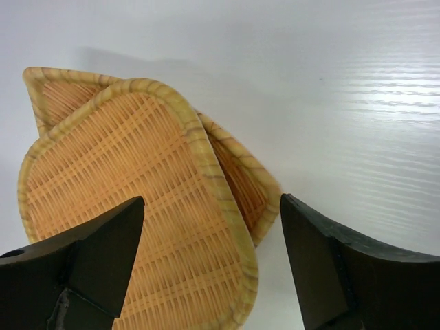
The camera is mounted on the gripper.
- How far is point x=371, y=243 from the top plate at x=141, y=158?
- About 15.9 cm.
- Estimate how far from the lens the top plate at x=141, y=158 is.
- About 19.8 cm.
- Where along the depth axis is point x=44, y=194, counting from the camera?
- About 24.0 cm.
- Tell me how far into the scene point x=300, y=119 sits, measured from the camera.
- About 19.3 cm.
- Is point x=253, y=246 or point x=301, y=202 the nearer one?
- Point x=301, y=202.
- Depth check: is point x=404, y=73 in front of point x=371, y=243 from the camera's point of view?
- No.
